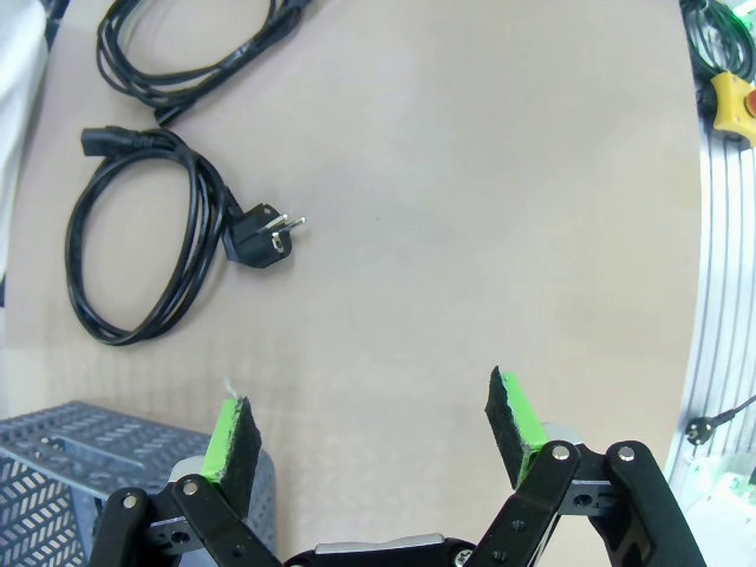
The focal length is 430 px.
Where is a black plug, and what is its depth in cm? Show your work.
Pixel: (255, 236)
Opposite edges: (228, 224), (291, 247)
Size in the image = √((291 − 228)² + (247 − 224)²) = 67 px
Physical size ≈ 4.3 cm
Distance = focal length × physical size ÷ size in the image = 430 × 4.3 ÷ 67 = 27.6 cm
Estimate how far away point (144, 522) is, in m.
0.077
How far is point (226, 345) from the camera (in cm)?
28.5
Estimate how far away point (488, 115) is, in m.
0.273
